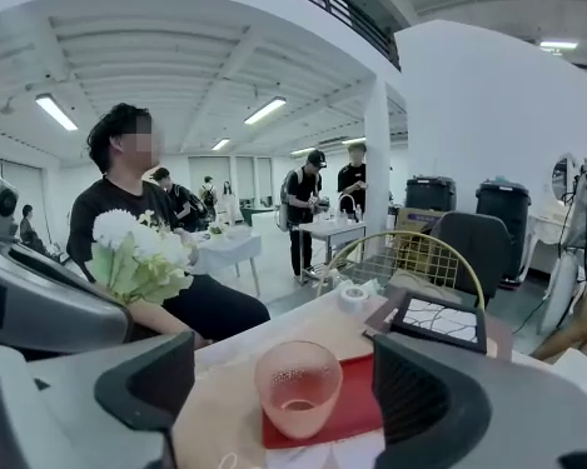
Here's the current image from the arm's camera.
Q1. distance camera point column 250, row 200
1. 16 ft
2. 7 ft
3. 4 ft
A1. 1

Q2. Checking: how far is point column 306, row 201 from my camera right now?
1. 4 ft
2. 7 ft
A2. 2

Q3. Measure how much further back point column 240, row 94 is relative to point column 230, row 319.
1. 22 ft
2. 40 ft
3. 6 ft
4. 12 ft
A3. 3

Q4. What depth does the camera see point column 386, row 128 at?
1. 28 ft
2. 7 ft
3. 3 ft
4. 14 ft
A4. 2

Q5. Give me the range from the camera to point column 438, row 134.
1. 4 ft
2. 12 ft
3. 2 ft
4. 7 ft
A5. 4

